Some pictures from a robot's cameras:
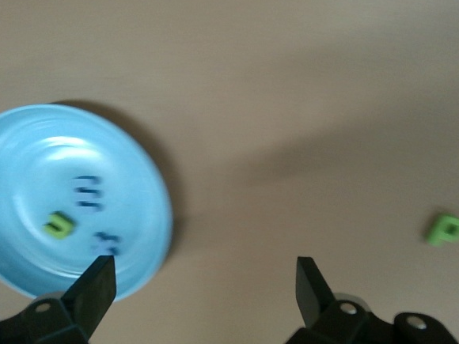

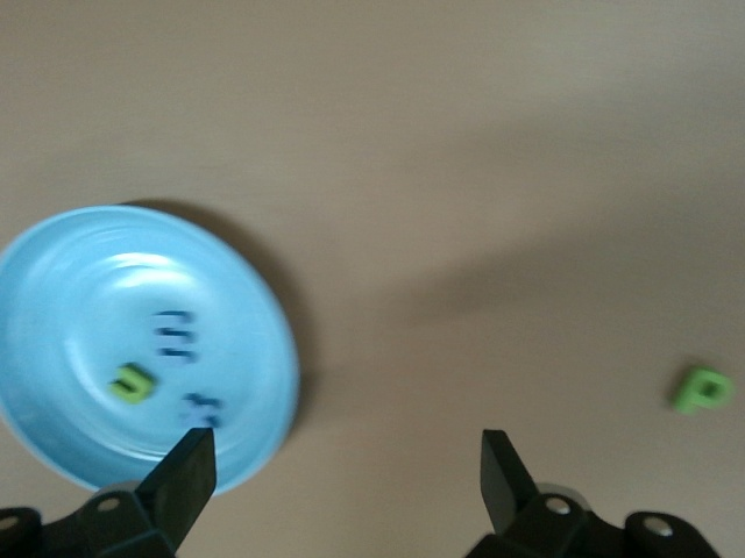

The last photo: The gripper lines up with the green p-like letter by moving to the right.
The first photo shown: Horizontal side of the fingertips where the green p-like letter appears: right
